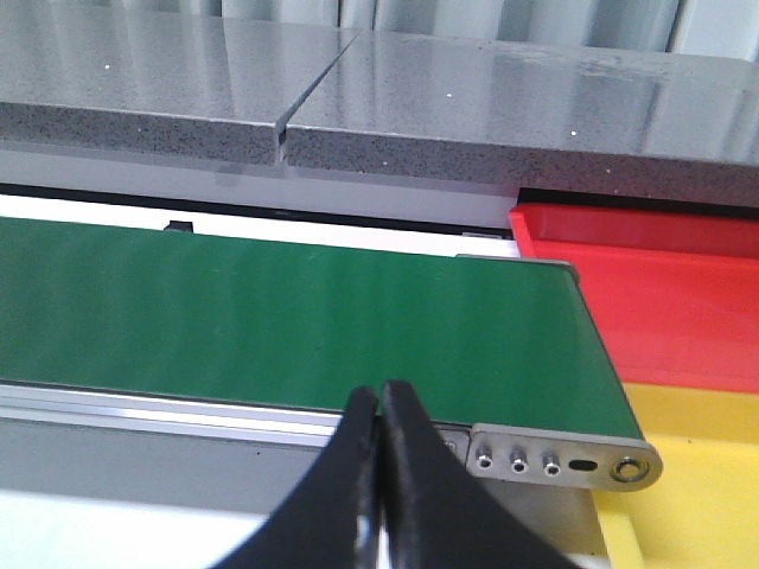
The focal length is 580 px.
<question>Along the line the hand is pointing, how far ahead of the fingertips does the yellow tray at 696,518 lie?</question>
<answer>In the gripper's forward direction, the gap from the tips to the yellow tray at 696,518 measures 13.8 centimeters.</answer>
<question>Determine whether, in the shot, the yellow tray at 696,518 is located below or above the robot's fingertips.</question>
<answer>In the shot, the yellow tray at 696,518 is below the robot's fingertips.</answer>
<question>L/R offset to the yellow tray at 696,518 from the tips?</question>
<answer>The TCP must translate sideways to align with the yellow tray at 696,518, by 15.8 centimeters to the right.</answer>
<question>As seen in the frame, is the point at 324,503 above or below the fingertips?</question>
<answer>The point at 324,503 appears below the fingertips in the frame.</answer>
